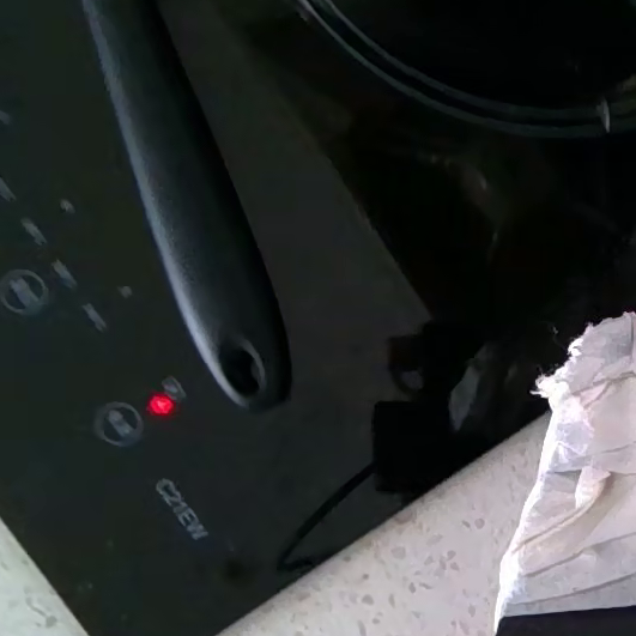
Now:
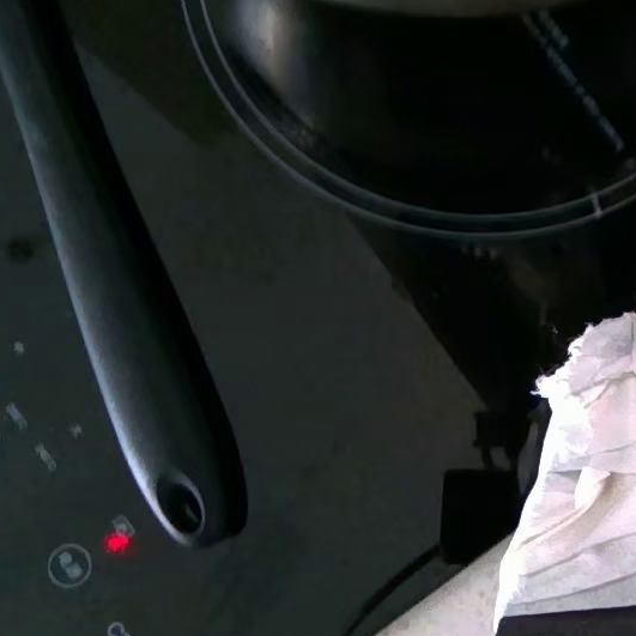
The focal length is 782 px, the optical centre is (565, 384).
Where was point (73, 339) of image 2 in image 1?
[123, 200]
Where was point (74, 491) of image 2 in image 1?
[123, 352]
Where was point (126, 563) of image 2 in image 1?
[176, 423]
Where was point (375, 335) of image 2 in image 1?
[425, 219]
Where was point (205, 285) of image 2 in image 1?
[258, 156]
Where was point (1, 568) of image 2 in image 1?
[49, 423]
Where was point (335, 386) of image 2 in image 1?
[385, 265]
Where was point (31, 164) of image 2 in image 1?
[84, 14]
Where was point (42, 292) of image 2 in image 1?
[90, 150]
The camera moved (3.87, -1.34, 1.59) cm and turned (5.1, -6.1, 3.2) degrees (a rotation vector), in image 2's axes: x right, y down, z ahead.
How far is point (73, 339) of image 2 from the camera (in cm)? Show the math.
Same point in image 1: (123, 200)
Lens distortion: small
With the camera's turn undone = (123, 200) rotated by (-5.1, 6.1, -3.2) degrees = (226, 301)
Shift in x = 226 - 73 = 153 px
Pixels from centre = 226 - 565 = -339 px
Depth = (focal length · move right - pixels from centre · move ahead) / shift = (782 · 3.87 - (-339) · 1.59) / 153 = (3026.34 - (-539.01)) / 153 = 3565.35 / 153 = 23.3 cm
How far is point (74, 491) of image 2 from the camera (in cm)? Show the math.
Same point in image 1: (123, 352)
Lens distortion: small
With the camera's turn undone = (123, 352) rotated by (-5.1, 6.1, -3.2) degrees = (227, 443)
Shift in x = 227 - 74 = 153 px
Pixels from centre = 227 - 565 = -338 px
Depth = (focal length · move right - pixels from centre · move ahead) / shift = (782 · 3.87 - (-338) · 1.59) / 153 = (3026.34 - (-537.42)) / 153 = 3563.76 / 153 = 23.3 cm
